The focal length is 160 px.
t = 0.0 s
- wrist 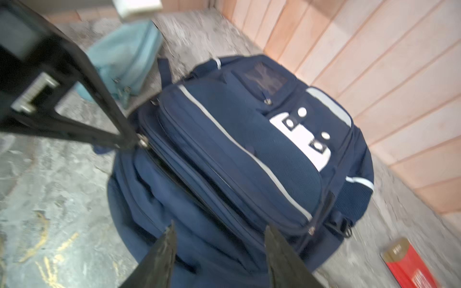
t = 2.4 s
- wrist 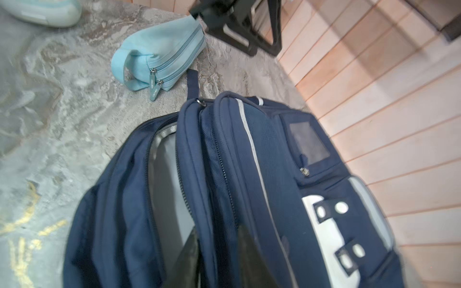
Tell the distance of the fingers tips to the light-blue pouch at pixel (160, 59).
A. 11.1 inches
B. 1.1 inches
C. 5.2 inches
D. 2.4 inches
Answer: A
